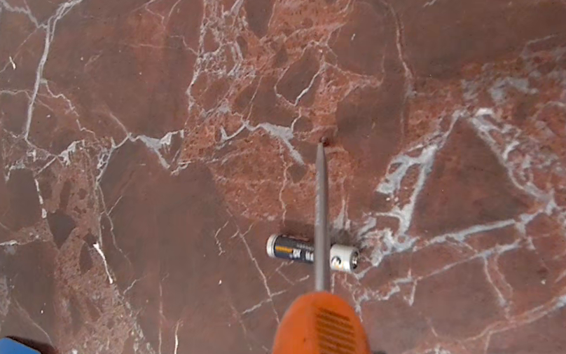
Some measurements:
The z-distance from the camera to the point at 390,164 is 19.3 cm.
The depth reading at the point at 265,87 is 22.8 cm.
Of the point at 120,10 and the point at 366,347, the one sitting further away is the point at 120,10.
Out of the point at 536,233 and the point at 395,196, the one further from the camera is the point at 395,196.
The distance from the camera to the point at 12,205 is 36.5 cm.
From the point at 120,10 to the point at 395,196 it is 20.4 cm.
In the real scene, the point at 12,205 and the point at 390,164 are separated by 29.8 cm, point to point.
